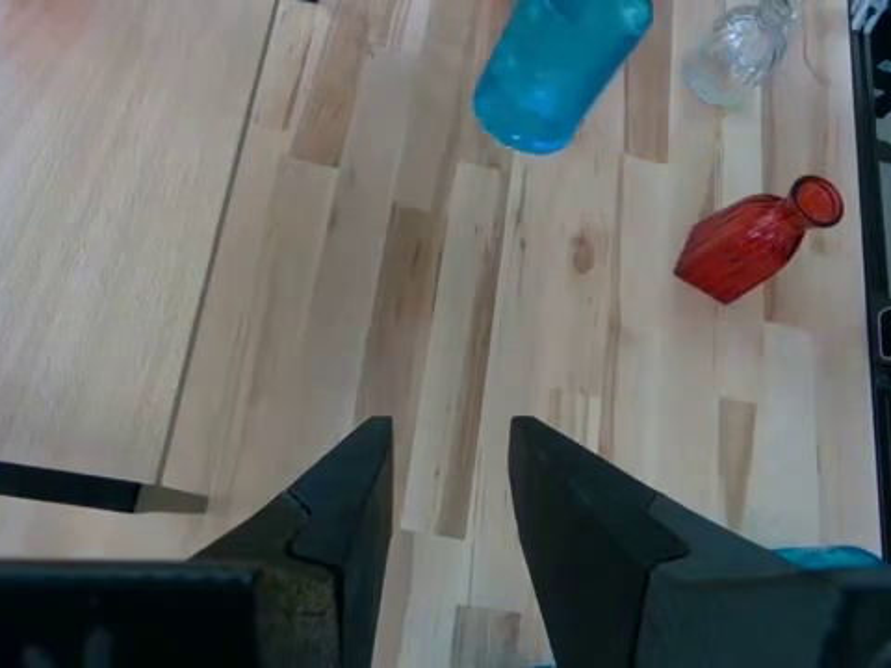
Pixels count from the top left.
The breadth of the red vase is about 6 centimetres.
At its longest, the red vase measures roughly 11 centimetres.
